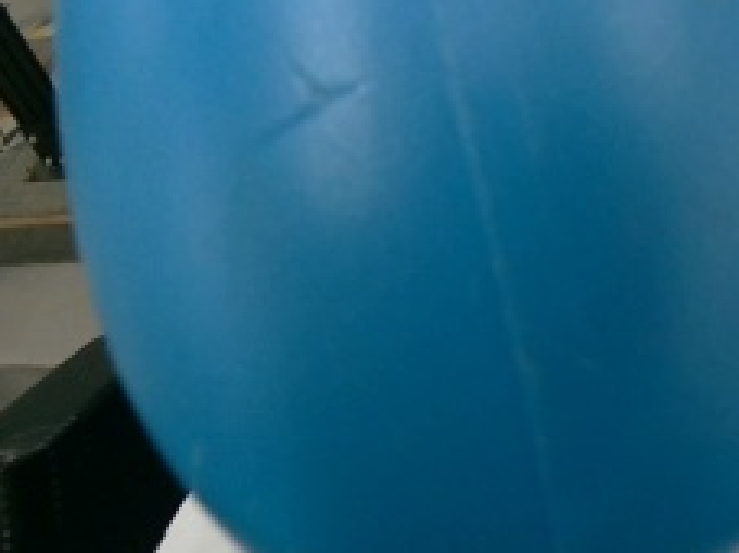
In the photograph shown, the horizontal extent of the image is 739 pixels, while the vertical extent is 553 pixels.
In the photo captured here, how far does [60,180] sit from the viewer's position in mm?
1616

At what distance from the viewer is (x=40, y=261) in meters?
1.48

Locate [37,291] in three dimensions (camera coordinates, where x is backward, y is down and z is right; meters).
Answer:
(-1.415, 0.030, -0.627)

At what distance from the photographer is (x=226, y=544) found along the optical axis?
0.658 feet

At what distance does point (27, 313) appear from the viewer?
4.519 ft

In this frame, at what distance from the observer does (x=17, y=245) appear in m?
1.54

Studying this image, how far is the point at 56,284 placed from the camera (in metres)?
1.42

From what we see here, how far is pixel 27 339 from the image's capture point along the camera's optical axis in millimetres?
1326

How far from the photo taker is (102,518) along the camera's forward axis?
2.81 inches

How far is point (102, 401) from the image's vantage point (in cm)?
7.2

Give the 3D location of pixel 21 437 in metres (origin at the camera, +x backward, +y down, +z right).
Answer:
(-0.066, 0.015, -0.031)

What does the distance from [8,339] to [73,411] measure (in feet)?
4.65

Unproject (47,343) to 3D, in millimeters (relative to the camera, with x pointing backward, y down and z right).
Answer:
(-1309, 120, -565)
